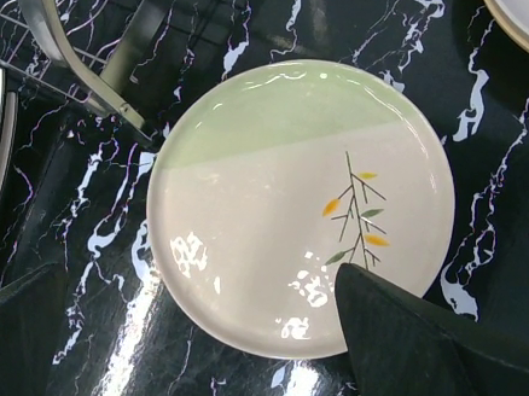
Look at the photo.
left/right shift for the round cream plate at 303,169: right 7.2 cm
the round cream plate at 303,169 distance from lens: 33.5 cm
